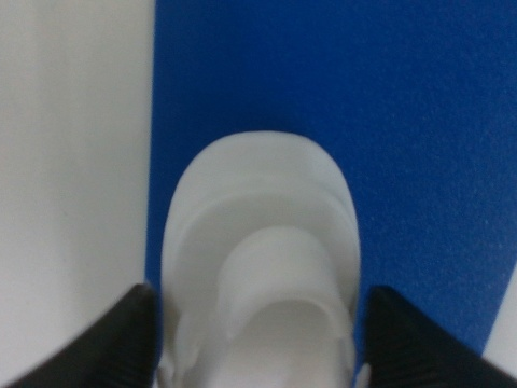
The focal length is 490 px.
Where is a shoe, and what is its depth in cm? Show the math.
Location: (259, 225)
Edges: (163, 257), (359, 265)
Size in pixels = sqrt((359 - 163)^2 + (265 - 257)^2) = 196 px
Actual size ≈ 5.0 cm
Distance from the camera = focal length * actual size / size in pixels = 490 * 5.0 / 196 = 12.5 cm
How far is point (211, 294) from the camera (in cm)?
11.5
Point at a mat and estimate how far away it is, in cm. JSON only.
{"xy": [427, 128], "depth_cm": 11.9}
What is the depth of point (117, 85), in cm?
11.8
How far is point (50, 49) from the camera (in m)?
0.12
